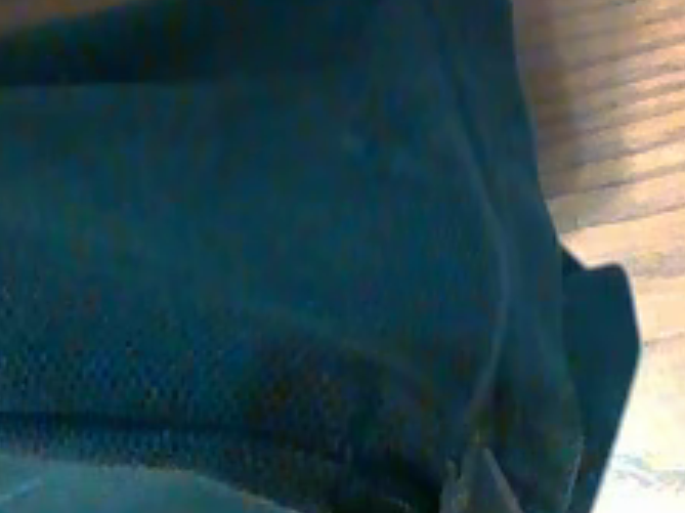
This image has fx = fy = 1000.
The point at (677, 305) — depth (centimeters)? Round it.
approximately 23 centimeters

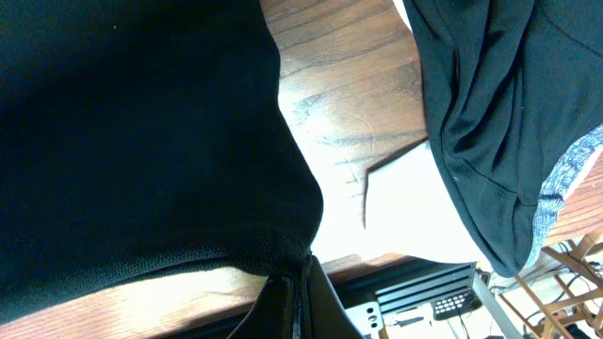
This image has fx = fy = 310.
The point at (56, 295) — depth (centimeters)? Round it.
approximately 11 centimeters

